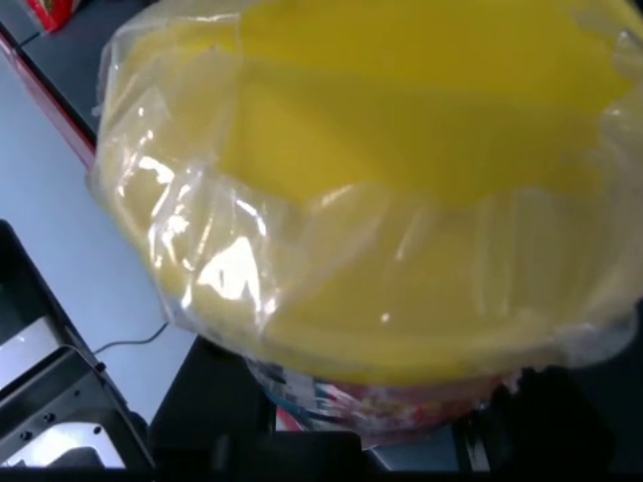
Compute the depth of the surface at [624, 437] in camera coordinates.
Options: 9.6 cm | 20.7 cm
20.7 cm
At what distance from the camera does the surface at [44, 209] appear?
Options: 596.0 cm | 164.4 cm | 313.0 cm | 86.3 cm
164.4 cm
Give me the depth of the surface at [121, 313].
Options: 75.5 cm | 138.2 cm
138.2 cm
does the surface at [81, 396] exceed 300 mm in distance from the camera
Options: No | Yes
Yes
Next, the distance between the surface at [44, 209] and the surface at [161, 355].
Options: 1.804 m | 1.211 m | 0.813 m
0.813 m
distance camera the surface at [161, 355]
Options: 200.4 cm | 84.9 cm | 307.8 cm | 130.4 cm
130.4 cm
